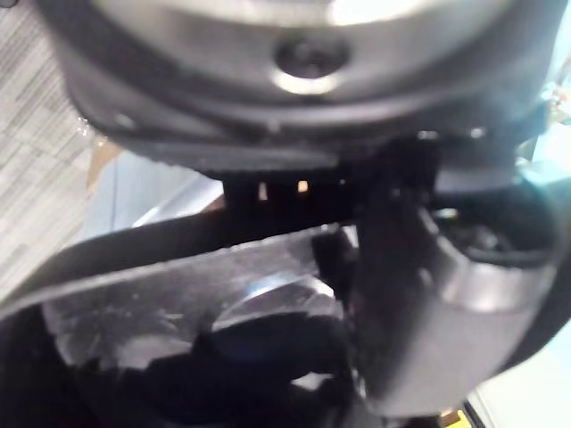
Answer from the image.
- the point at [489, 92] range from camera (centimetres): 5
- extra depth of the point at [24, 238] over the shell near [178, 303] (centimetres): 85
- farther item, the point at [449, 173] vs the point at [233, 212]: point at [233, 212]
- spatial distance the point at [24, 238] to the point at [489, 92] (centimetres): 135
